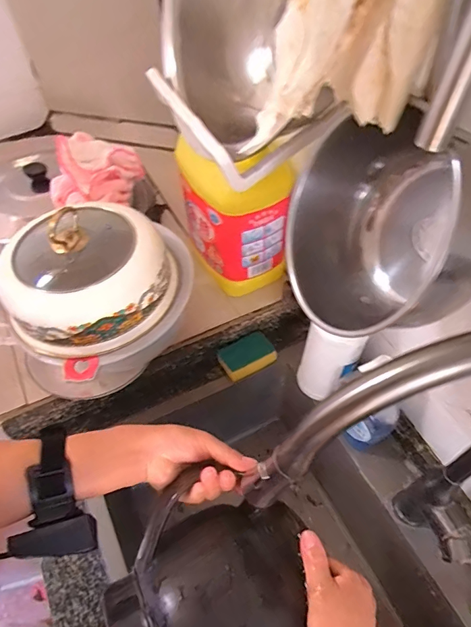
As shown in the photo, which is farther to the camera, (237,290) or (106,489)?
(237,290)

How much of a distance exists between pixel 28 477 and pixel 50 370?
33.2 centimetres

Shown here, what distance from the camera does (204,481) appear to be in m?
0.383

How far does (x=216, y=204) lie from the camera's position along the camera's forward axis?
62.5 cm

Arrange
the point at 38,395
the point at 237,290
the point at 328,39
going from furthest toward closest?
1. the point at 237,290
2. the point at 38,395
3. the point at 328,39

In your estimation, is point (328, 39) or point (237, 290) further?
point (237, 290)

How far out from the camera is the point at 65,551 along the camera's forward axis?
0.354 m

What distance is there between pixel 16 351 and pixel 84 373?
21.8 centimetres

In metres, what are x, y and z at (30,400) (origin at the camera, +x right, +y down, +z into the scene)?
(-0.324, 0.141, 0.655)

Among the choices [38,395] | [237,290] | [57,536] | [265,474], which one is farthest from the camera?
[237,290]

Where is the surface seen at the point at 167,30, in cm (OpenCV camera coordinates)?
(-7.5, -31.3, 50.4)

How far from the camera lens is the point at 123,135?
3.510 ft

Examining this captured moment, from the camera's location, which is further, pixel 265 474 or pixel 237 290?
pixel 237 290

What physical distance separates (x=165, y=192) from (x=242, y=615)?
96.9 centimetres

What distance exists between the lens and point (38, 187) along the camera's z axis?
2.621ft

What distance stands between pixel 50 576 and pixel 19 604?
32.64 inches

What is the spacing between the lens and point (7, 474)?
0.340m

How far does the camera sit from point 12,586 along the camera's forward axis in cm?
105.8

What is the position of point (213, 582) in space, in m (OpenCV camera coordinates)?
(-0.019, 0.233, 0.337)

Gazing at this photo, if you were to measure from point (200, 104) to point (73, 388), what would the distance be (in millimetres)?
439

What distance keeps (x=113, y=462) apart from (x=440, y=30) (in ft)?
1.280

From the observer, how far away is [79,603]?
0.505 meters

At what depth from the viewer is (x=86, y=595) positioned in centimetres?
51.1
